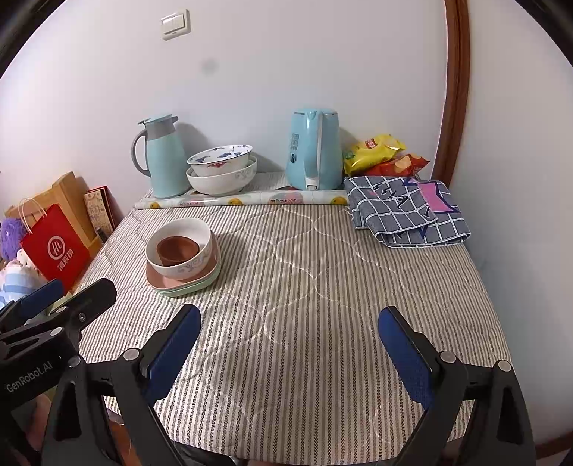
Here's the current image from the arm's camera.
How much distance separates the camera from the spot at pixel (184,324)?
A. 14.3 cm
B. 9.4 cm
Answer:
B
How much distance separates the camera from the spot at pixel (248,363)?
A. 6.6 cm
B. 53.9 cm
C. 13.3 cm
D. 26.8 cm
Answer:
D
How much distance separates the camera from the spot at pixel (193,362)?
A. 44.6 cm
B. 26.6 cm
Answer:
B
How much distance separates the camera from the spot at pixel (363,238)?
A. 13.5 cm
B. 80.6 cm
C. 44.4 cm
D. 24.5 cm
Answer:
C
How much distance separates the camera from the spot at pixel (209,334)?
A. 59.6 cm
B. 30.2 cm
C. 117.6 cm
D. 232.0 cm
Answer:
B
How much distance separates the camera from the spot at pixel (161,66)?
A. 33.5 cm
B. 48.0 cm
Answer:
B
